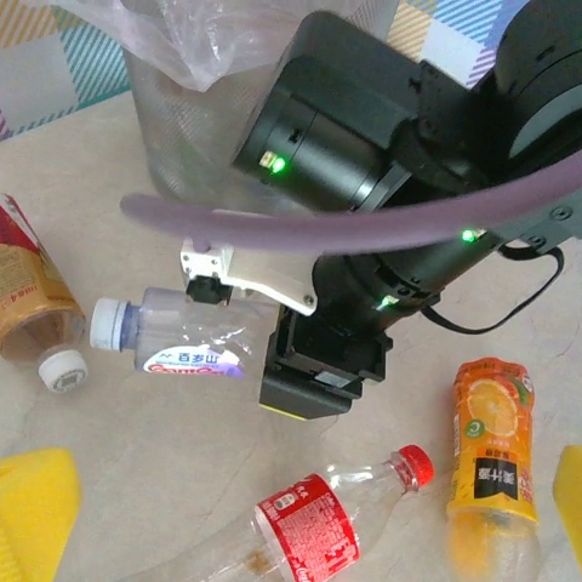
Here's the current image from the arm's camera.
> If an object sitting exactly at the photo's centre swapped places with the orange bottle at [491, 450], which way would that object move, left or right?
Right.
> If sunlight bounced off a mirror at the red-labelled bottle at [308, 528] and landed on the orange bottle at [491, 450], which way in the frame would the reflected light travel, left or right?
Right.
